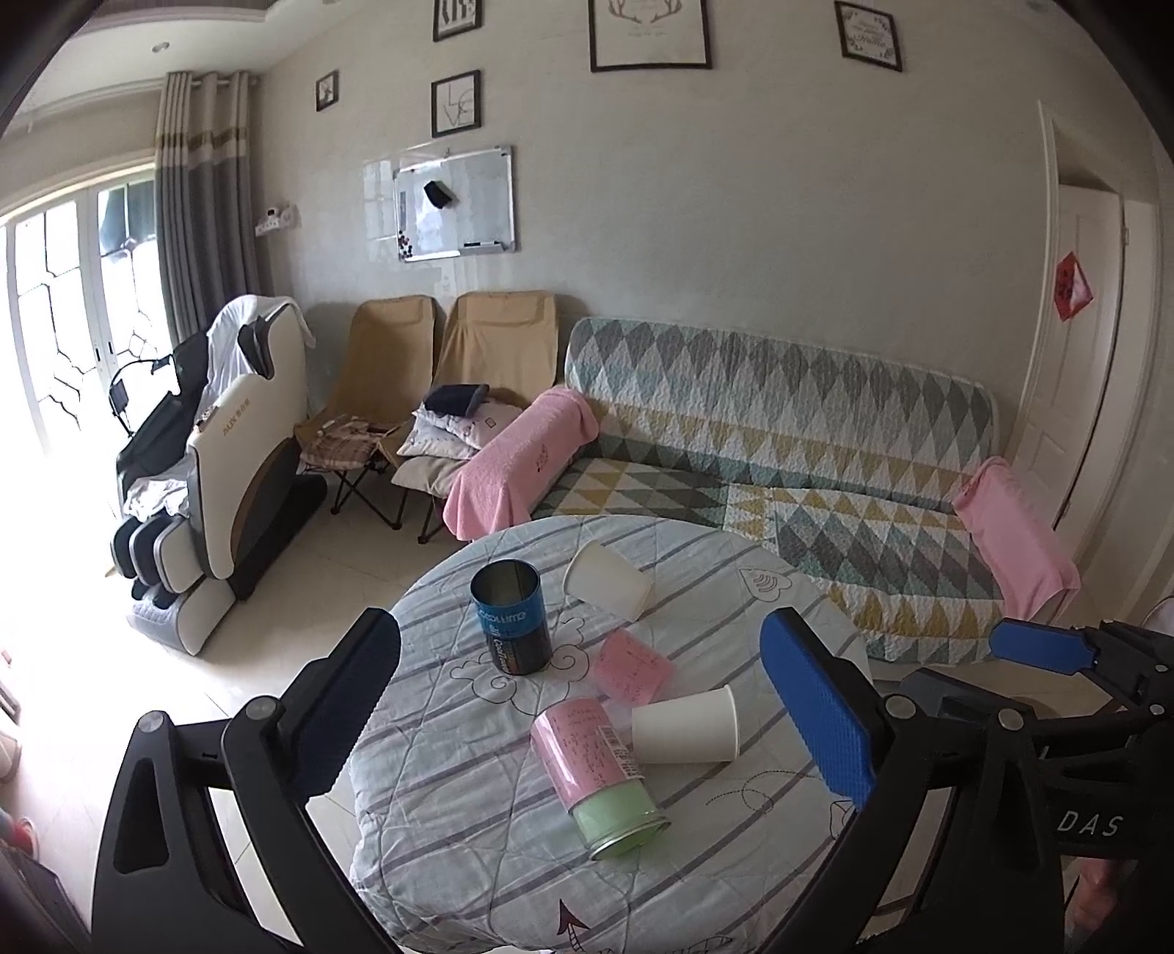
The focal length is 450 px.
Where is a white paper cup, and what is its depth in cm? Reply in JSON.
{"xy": [686, 726], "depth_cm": 32.1}
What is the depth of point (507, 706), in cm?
39.9
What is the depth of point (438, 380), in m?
1.773
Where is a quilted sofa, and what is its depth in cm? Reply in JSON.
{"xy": [807, 456], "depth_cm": 131.3}
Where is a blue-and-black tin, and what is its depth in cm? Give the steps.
Location: (513, 616)
Edges: (480, 623), (546, 612)
Span in the image = sqrt((546 - 480)^2 + (623 - 612)^2) = 67 px
Physical span ≈ 6.1 cm
Depth = focal length * physical span / span in the image = 450 * 6.1 / 67 = 41.0 cm
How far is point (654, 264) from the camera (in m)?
1.428
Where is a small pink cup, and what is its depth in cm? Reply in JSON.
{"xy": [632, 666], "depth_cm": 37.8}
